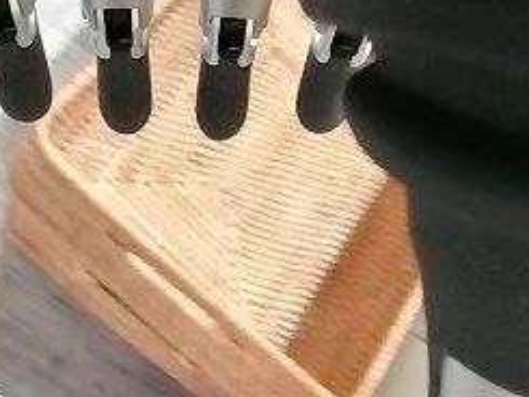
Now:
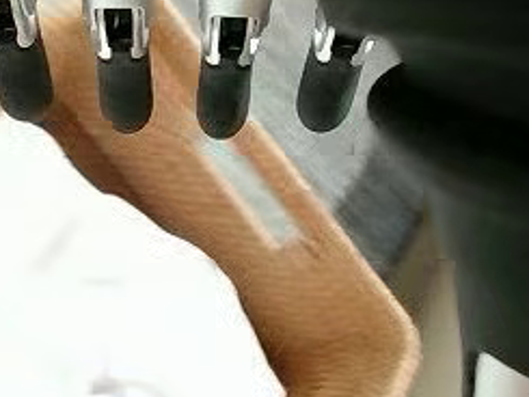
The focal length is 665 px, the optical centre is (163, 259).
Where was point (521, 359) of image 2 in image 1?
on the gripper
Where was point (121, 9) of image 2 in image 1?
on the gripper
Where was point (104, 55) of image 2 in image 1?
on the gripper
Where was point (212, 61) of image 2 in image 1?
on the gripper
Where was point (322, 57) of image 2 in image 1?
on the gripper
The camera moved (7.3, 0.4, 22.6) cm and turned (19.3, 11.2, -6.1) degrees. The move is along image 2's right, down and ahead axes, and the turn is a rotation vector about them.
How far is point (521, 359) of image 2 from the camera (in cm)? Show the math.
Match in image 1: it moves with the camera, so can't triangulate
Depth by eye ≈ 5.8 cm
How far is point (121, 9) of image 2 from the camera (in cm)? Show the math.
Match in image 1: it moves with the camera, so can't triangulate
Depth by eye ≈ 14.8 cm
